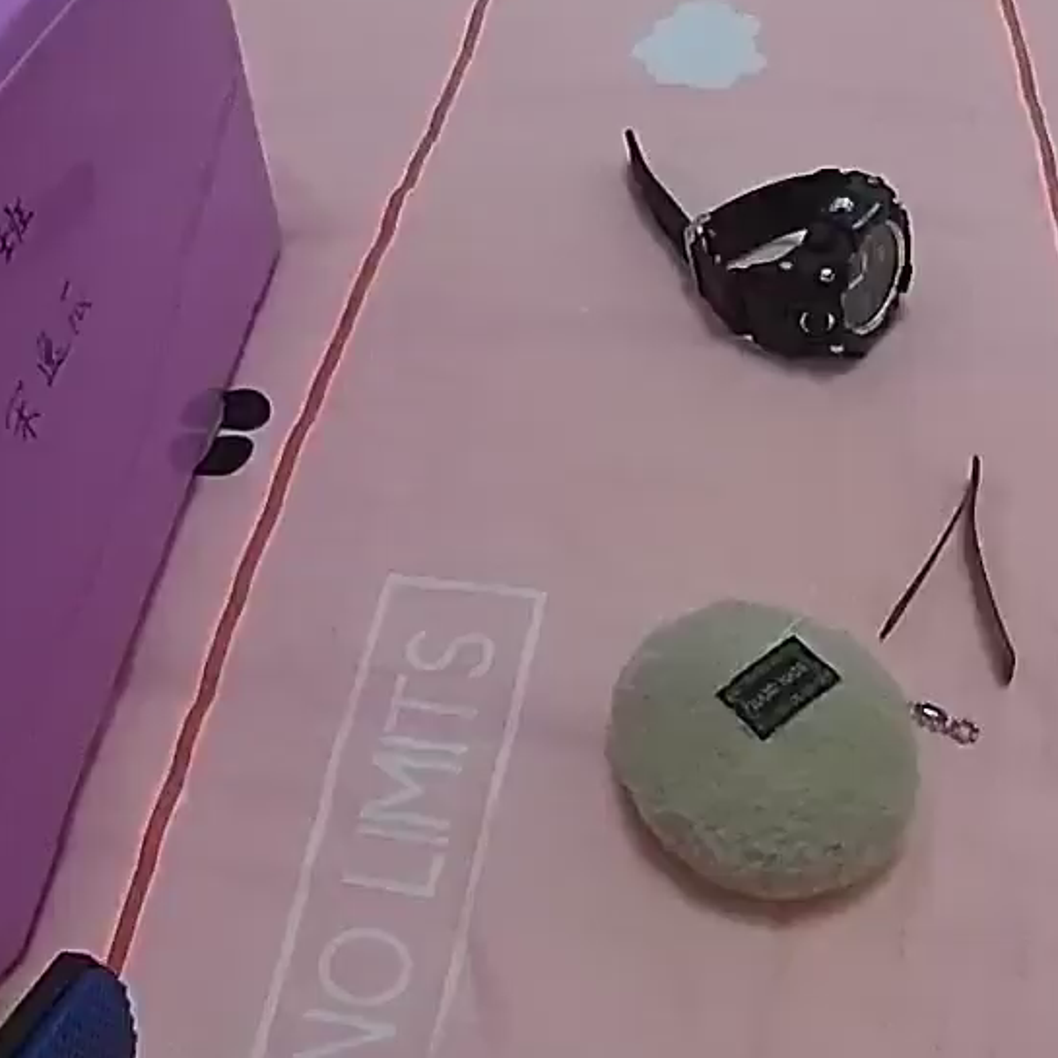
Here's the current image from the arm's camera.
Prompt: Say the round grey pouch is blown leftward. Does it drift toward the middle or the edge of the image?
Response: the middle

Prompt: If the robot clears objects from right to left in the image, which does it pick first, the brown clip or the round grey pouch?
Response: the brown clip

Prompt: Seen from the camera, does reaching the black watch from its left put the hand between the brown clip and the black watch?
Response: no

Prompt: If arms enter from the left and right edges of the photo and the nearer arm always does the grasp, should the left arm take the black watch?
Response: no

